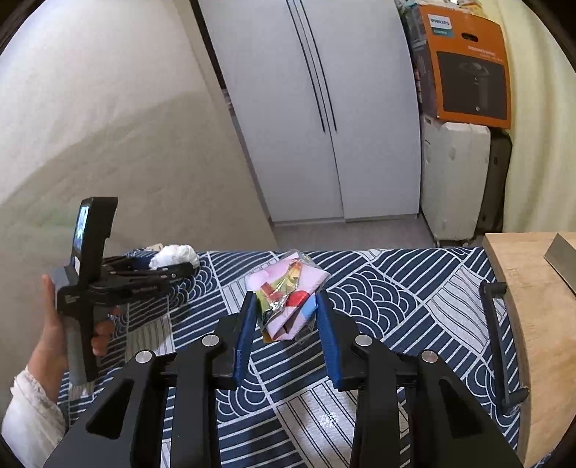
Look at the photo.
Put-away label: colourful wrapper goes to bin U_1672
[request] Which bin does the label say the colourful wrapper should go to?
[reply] Bin U_1672
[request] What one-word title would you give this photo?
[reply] Reaching
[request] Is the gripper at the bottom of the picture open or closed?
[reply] The gripper is open, with a gap between its dark fingers.
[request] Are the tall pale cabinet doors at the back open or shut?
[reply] Shut
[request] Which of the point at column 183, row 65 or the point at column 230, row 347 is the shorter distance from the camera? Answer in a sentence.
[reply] It's the point at column 230, row 347.
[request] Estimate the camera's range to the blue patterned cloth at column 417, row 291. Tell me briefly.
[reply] Around 18.6 cm.
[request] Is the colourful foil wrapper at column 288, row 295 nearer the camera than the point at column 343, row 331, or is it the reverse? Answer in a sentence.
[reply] Pretty sure it's the point at column 343, row 331.
